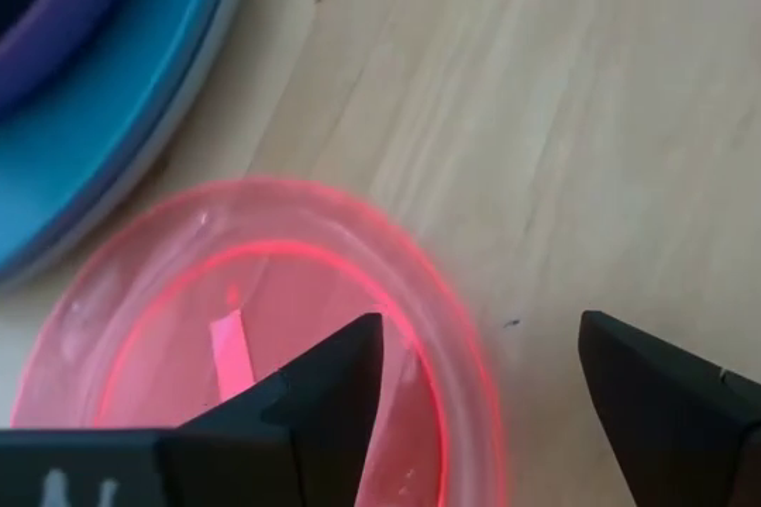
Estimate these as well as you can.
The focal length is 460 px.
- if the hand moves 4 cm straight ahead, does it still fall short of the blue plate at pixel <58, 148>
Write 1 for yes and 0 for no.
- 1
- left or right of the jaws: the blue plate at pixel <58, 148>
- The blue plate at pixel <58, 148>? left.
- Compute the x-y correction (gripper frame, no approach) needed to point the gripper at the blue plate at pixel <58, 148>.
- It's 14.5 cm to the left and 3.7 cm up in the gripper's frame.
